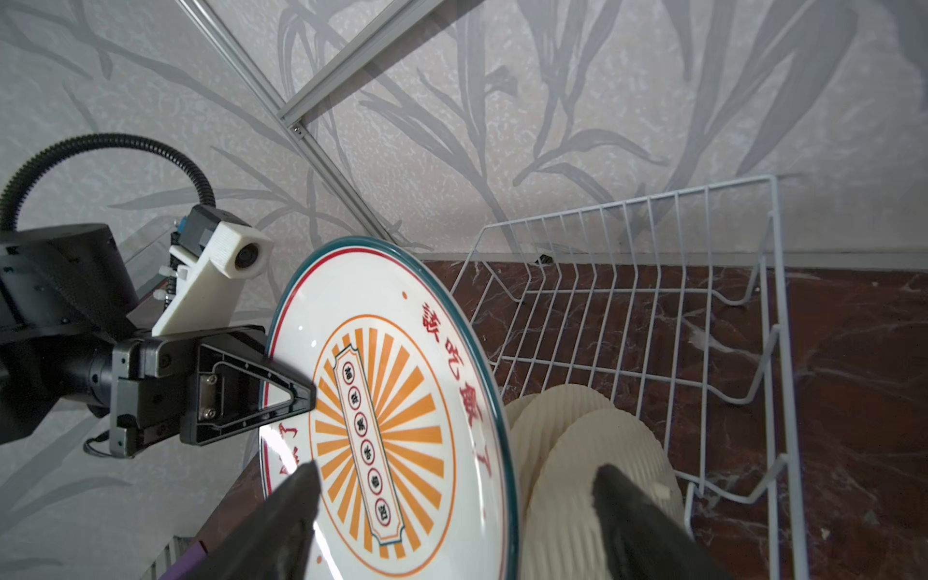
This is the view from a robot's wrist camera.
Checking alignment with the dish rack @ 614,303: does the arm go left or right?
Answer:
Right.
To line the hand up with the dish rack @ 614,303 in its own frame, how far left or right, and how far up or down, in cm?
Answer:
Right 21.4 centimeters, down 12.2 centimeters.
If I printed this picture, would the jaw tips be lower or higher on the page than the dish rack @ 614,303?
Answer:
Lower.
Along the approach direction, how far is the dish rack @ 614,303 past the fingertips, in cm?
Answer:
Around 32.8 centimeters.
